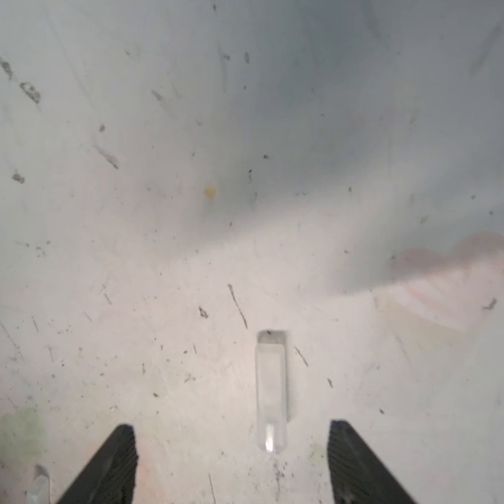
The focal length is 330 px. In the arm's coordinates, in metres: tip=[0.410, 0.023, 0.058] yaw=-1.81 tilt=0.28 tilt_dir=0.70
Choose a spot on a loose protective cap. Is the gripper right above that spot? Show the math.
Loose protective cap: pixel (271, 390)
Spot straight below the gripper: (250, 343)
Error right in the image: about 0.009 m
Error up in the image: about -0.019 m
Image right, in the arm's axes = (cos(yaw), sin(yaw)) = (cos(-1.81), sin(-1.81)) = (-0.237, -0.972)
Image up, in the arm's axes = (-sin(yaw), cos(yaw)) = (0.972, -0.237)
Move = error right * image right + error up * image up = 0.009 * (-0.237, -0.972) + (-0.019) * (0.972, -0.237) = (-0.021, -0.004) m
Goal = tip + move = (0.410, 0.023) + (-0.021, -0.004) = (0.389, 0.019) m
Distance to move = sqrt((-0.021)^2 + (-0.004)^2) = 0.021 m
Lined up (within 0.02 m)? 0.021 >= 0.02, so no
